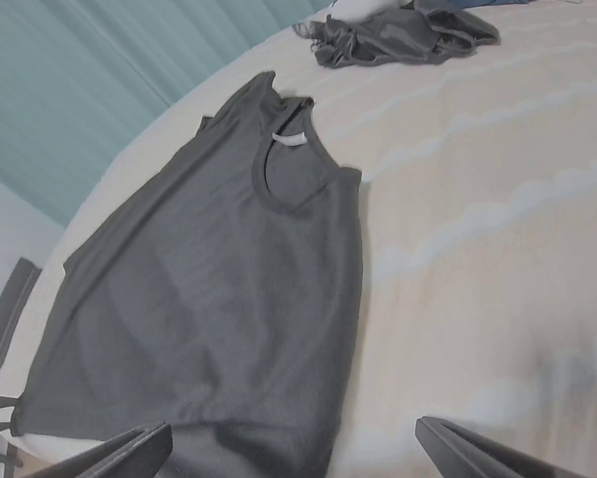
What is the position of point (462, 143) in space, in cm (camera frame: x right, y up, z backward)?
(10.5, 6.5, -15.9)

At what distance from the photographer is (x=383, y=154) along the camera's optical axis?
189 mm

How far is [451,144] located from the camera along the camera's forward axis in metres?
0.163

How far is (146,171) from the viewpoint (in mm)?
572

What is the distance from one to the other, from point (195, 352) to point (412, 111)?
0.790 ft

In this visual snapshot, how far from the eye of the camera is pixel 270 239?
18.2 cm

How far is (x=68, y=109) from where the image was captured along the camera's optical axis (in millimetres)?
1394

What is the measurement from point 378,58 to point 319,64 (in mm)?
126

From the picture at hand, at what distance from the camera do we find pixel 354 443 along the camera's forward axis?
0.294ft

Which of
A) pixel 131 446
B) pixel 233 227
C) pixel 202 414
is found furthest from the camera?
pixel 233 227

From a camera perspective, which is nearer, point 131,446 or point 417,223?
point 131,446

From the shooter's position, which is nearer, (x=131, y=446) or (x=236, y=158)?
(x=131, y=446)

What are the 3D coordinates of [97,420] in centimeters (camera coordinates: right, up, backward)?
(-17.3, -14.7, -15.9)

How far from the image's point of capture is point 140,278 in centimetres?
25.0

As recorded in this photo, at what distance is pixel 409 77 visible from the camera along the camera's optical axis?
0.805 feet

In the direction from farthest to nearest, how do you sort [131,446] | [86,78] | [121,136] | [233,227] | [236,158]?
[121,136] > [86,78] > [236,158] > [233,227] > [131,446]

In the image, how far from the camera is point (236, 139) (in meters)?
0.326

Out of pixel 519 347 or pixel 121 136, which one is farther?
pixel 121 136

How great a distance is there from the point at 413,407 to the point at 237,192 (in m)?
0.219

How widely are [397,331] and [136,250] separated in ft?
1.009

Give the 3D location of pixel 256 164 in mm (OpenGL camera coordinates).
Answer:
(-40, 72, -260)

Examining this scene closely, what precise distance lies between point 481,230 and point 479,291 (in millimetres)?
32

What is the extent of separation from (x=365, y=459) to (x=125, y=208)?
521 mm
